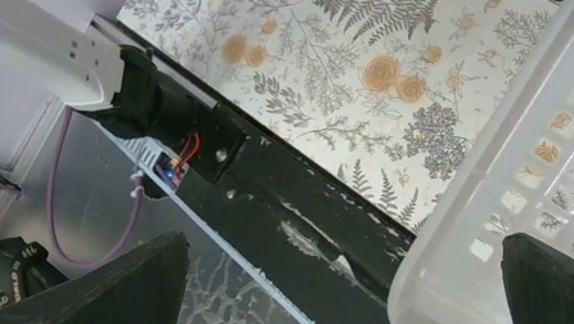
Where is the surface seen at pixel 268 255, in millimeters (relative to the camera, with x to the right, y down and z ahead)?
(-18, 99, 592)

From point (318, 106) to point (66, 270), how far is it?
0.429 metres

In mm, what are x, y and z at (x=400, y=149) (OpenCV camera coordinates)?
(111, -12, 534)

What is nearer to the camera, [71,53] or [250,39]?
[71,53]

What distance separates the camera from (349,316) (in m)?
0.519

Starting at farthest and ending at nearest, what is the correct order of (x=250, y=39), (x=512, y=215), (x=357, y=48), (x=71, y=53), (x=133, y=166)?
(x=133, y=166) → (x=250, y=39) → (x=357, y=48) → (x=71, y=53) → (x=512, y=215)

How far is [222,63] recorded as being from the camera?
0.710m

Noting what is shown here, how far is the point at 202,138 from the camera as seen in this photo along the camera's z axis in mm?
682

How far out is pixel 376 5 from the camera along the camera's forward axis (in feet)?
1.945

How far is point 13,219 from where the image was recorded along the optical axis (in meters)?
0.888

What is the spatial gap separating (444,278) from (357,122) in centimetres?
38.3

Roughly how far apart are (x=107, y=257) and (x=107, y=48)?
292 mm

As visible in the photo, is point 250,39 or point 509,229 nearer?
point 509,229

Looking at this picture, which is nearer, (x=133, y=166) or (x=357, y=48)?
(x=357, y=48)

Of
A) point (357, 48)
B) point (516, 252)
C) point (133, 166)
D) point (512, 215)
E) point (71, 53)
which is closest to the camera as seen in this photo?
point (516, 252)

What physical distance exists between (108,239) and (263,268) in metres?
0.259

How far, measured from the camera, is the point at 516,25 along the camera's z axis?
0.495m

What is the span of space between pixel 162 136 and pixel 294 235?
0.696ft

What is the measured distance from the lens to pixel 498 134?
0.616 feet

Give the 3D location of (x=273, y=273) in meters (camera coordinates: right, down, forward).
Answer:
(-0.013, 0.116, 0.582)

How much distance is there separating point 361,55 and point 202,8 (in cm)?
27.0

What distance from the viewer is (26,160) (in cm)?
91.1

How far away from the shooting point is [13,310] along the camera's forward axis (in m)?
0.095
